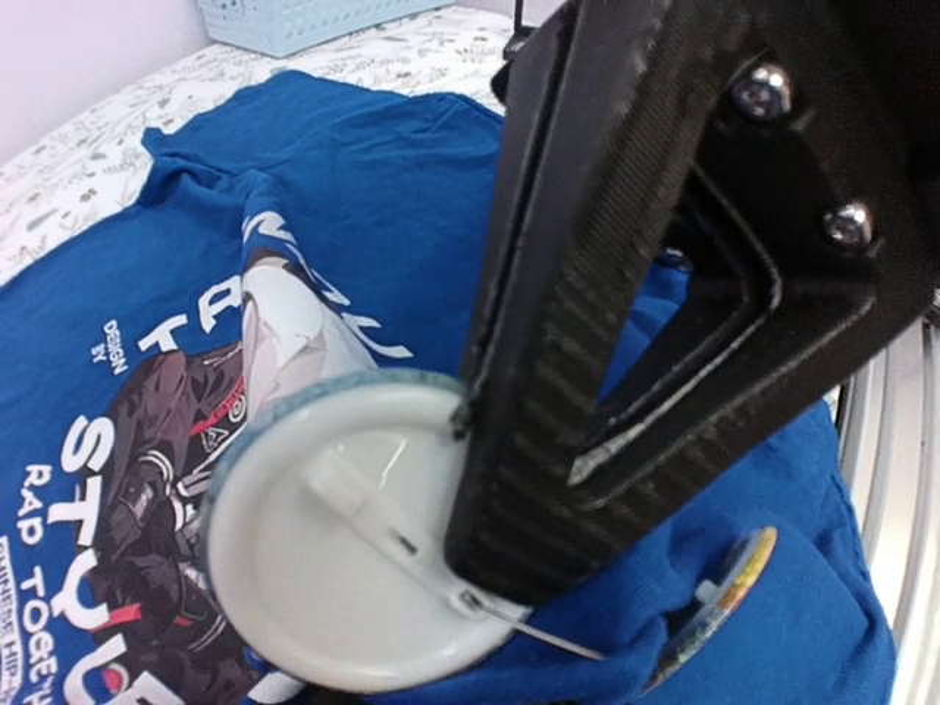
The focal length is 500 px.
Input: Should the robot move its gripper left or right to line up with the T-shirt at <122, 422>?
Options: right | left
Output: left
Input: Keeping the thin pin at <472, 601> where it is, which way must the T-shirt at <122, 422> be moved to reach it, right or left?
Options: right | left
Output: right
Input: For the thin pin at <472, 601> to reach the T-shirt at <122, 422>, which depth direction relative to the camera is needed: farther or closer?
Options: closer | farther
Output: farther
